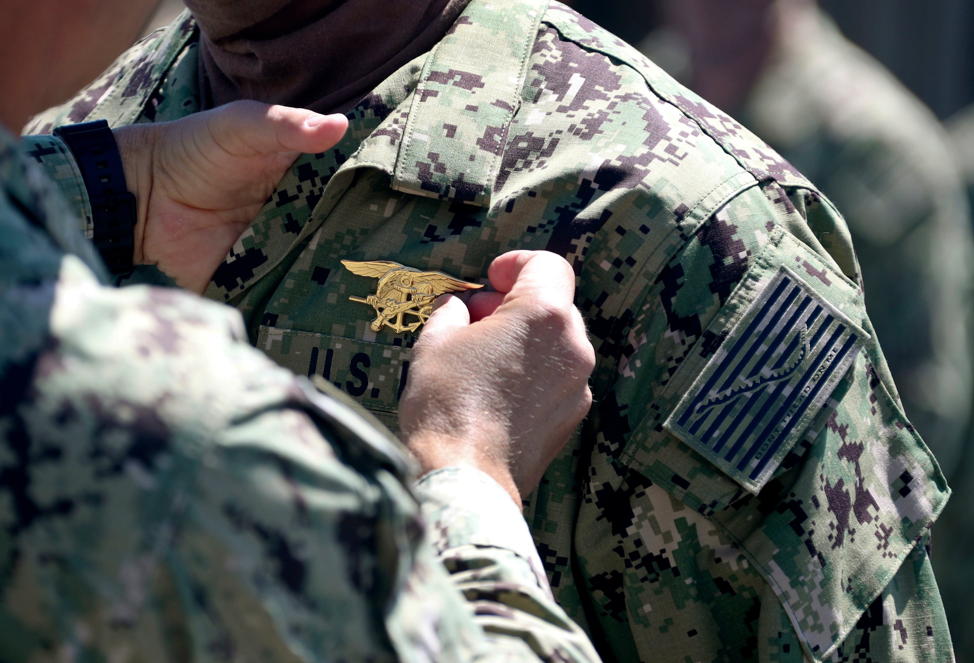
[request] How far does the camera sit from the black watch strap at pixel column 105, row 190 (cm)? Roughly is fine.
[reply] roughly 63 cm
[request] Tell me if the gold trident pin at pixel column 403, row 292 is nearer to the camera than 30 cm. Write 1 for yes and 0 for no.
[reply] 0
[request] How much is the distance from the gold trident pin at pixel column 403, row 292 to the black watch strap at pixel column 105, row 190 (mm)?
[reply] roughly 163 mm
